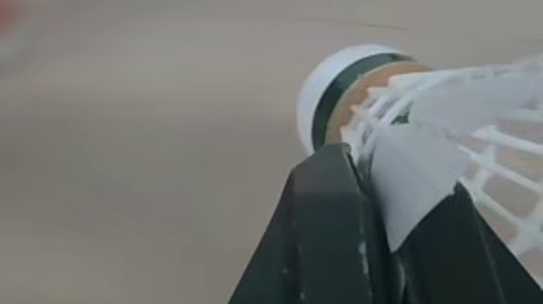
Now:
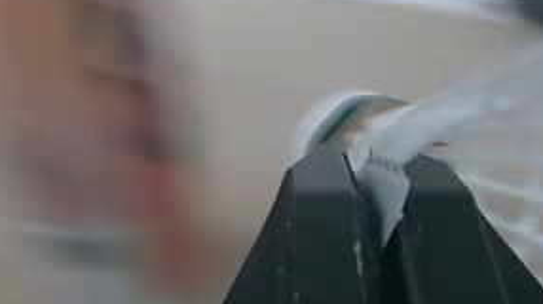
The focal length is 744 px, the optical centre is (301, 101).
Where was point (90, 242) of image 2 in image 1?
out of view
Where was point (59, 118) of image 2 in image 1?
out of view
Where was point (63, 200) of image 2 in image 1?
out of view
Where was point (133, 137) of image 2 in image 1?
out of view
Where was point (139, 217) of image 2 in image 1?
out of view
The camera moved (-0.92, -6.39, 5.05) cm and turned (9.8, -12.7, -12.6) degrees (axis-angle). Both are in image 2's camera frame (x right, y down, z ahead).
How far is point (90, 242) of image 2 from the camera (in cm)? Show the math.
In image 1: out of view, so can't triangulate
Depth by eye ~ 24.4 cm
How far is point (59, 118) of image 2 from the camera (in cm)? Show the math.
In image 1: out of view, so can't triangulate
Depth by eye ~ 22.5 cm
